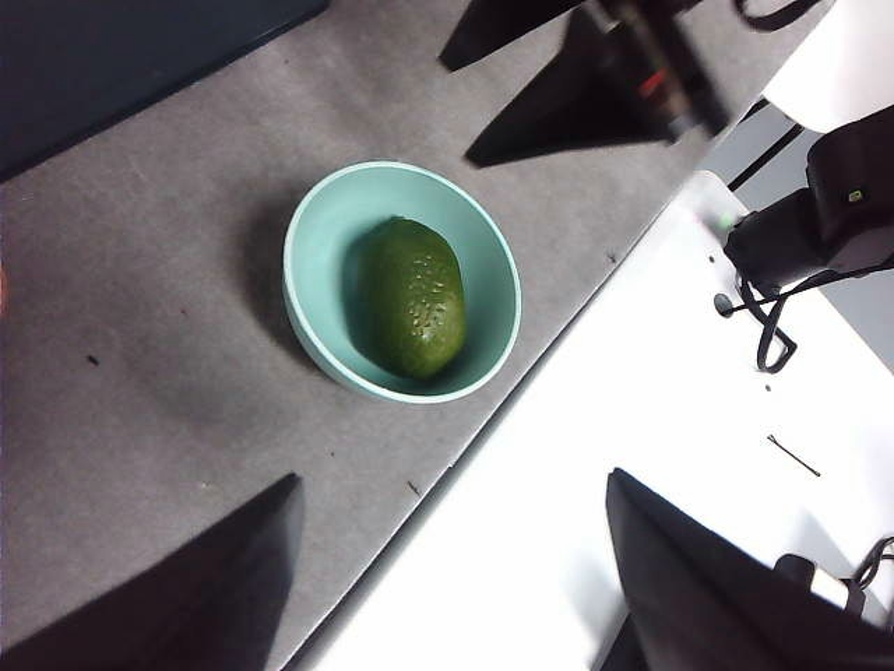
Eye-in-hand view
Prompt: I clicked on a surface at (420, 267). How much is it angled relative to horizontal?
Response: 12 deg

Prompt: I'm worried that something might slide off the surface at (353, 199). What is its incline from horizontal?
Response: 74 deg

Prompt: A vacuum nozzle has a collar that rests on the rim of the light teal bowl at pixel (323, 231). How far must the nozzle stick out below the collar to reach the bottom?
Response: 55 mm

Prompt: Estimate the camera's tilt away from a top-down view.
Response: 32 deg

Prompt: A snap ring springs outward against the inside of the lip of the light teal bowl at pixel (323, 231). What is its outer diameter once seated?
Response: 117 mm

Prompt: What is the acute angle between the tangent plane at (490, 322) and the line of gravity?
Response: 24 deg

